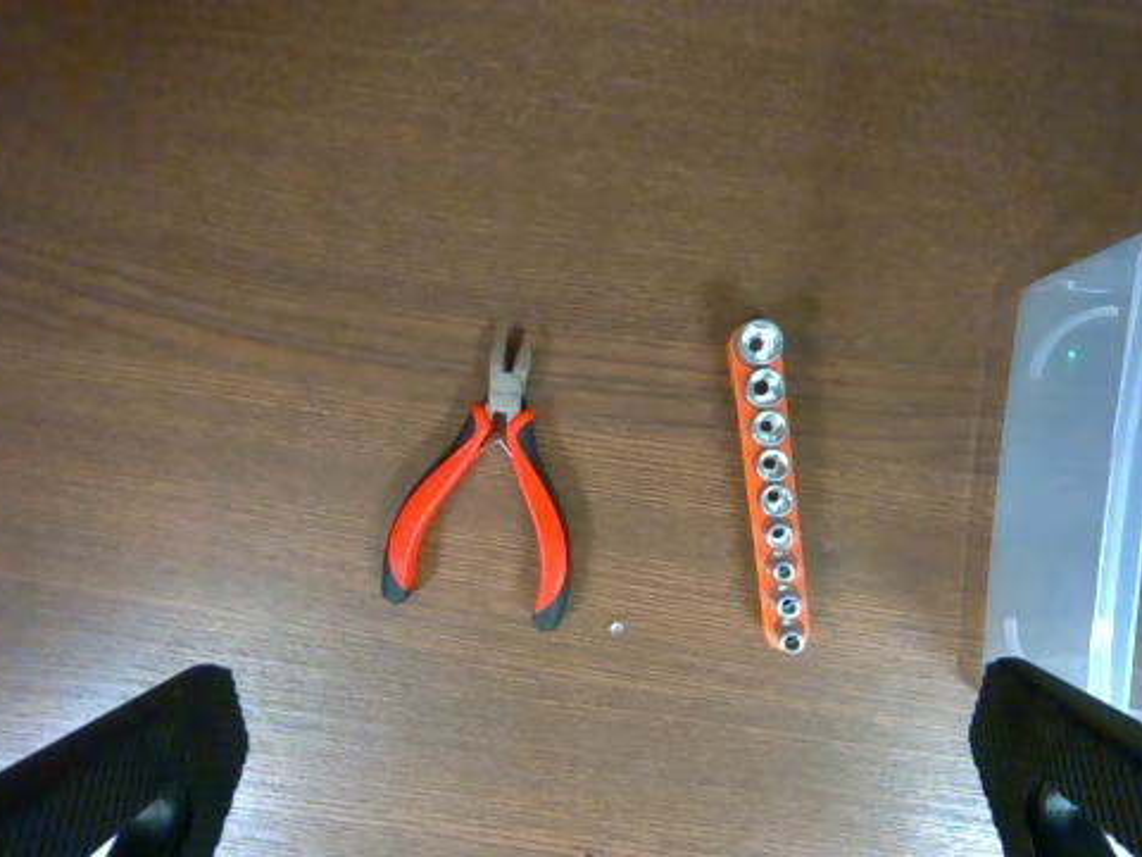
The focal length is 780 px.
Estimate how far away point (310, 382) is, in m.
0.299
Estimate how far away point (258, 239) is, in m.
0.299
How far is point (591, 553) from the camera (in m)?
0.296
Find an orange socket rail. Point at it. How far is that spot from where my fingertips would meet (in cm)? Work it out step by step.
Where the fingertips would meet: at (606, 703), depth ~ 9.5 cm
Orange socket rail: at (757, 370), depth ~ 27.2 cm
Forward = object depth - fingertip depth = 27.2 - 9.5 = 17.7 cm
Right of the fingertips ~ 5.1 cm
Down from the fingertips ~ -5.5 cm
Total distance = sqrt(forward**2 + right**2 + down**2) = sqrt(17.7**2 + 5.1**2 + (-5.5)**2) = 19.2 cm
